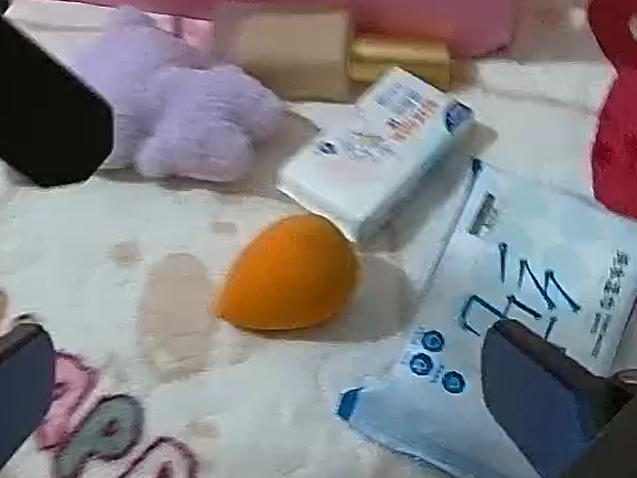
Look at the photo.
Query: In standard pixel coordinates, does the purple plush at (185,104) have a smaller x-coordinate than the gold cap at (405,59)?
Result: Yes
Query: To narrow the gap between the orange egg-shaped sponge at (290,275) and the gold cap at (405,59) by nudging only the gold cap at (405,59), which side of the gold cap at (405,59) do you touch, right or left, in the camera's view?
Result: Right
